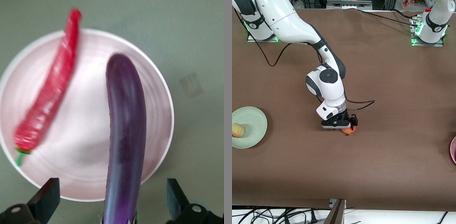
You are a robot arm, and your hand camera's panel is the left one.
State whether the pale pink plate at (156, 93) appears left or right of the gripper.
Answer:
right
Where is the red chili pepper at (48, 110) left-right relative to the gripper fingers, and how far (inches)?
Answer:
left by 2.9 inches
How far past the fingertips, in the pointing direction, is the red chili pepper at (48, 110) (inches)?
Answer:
1.7 inches
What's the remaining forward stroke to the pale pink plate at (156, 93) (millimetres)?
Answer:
52 millimetres
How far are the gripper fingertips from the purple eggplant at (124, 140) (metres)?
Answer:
0.040 metres
